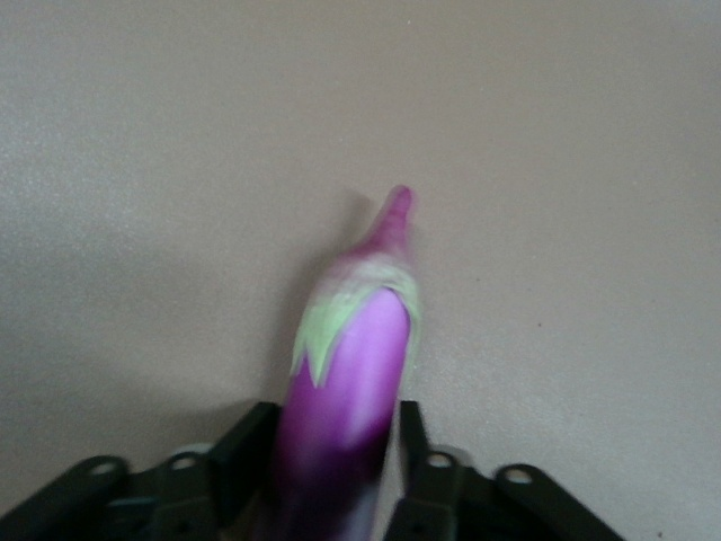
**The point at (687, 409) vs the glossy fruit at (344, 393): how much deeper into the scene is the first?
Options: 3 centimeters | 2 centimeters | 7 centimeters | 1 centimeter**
7 centimeters

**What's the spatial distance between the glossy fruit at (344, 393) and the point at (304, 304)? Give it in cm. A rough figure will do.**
4 centimeters

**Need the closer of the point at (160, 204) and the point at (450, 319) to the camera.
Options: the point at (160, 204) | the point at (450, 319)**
the point at (160, 204)

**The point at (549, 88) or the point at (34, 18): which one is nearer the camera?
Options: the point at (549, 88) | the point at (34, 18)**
the point at (34, 18)

